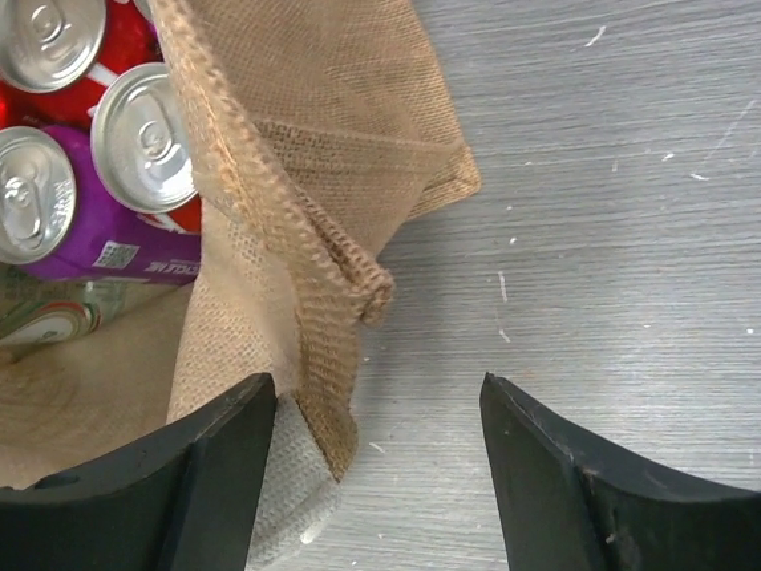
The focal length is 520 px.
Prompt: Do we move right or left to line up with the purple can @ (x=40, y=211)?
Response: left

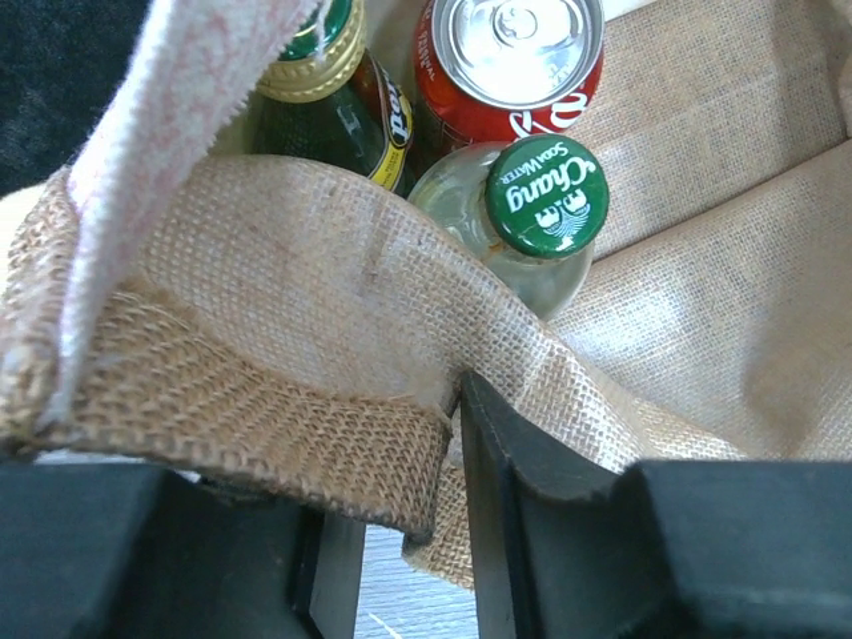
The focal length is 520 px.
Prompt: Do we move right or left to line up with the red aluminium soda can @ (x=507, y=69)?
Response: right

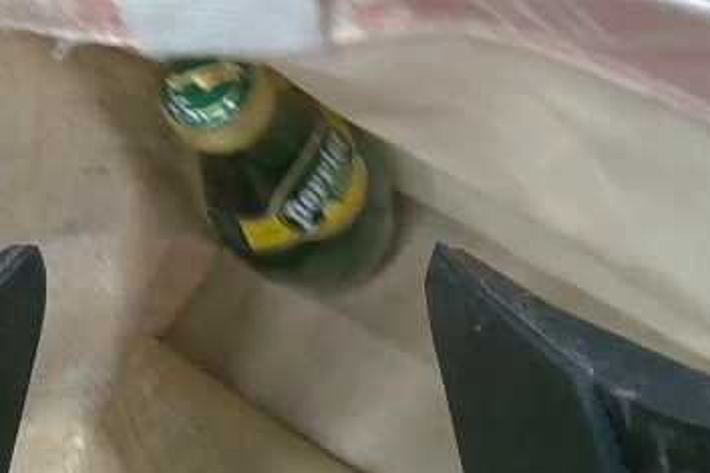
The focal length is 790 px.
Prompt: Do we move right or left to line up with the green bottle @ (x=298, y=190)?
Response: right

